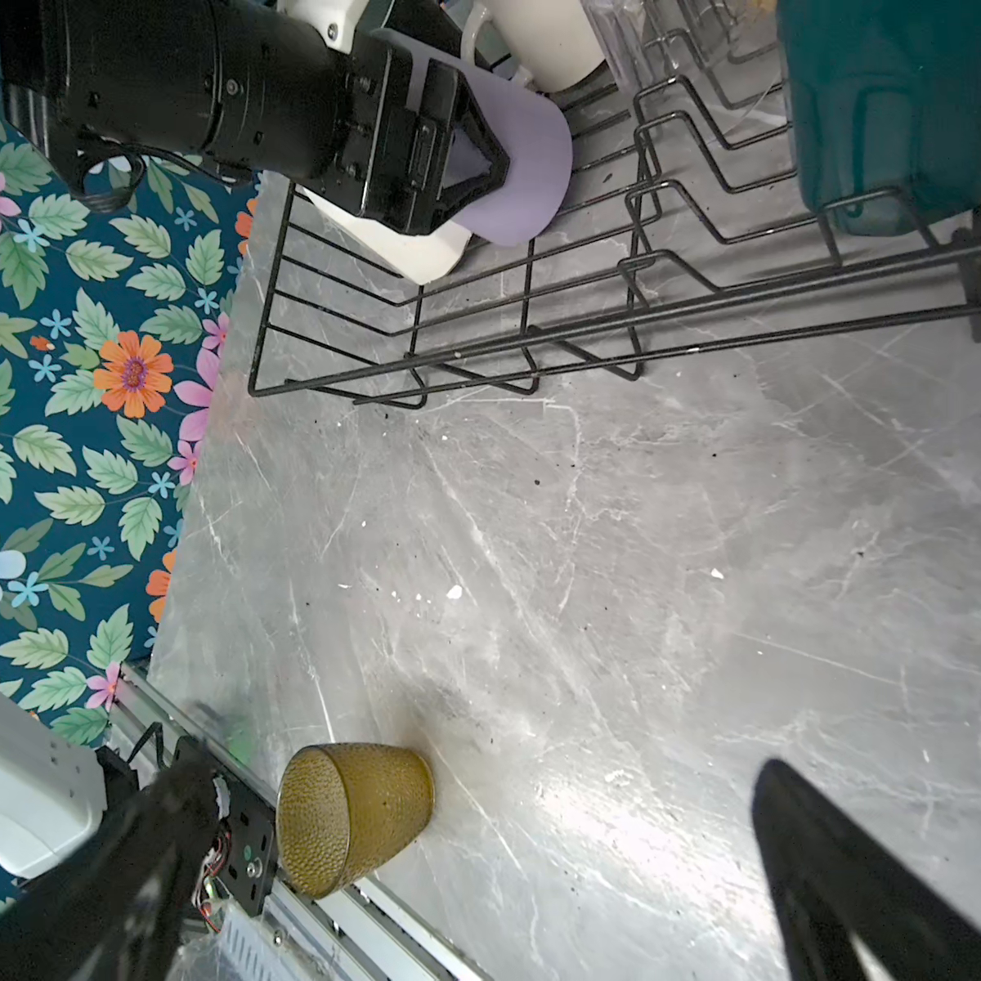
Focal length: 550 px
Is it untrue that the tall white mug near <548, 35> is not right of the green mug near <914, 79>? no
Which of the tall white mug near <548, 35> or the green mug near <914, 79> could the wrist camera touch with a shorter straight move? the green mug
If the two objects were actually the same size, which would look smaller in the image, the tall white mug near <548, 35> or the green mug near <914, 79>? the tall white mug
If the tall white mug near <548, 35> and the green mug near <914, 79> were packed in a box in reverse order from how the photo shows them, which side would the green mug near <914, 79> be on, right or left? left
